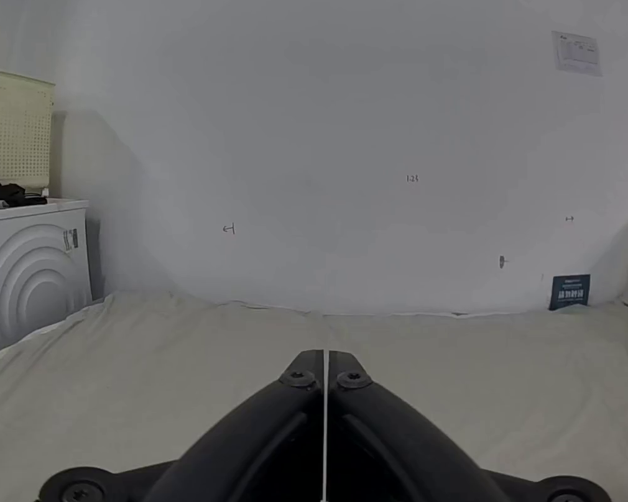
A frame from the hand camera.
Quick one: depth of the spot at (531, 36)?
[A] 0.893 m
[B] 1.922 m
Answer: A
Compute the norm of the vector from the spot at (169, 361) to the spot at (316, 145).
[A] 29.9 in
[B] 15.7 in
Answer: A
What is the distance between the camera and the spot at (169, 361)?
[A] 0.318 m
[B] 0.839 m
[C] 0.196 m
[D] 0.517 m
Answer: B
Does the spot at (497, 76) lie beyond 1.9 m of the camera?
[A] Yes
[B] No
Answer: B
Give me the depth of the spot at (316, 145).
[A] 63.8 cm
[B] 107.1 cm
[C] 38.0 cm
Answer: B
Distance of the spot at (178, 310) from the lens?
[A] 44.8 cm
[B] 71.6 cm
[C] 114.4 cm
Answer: C
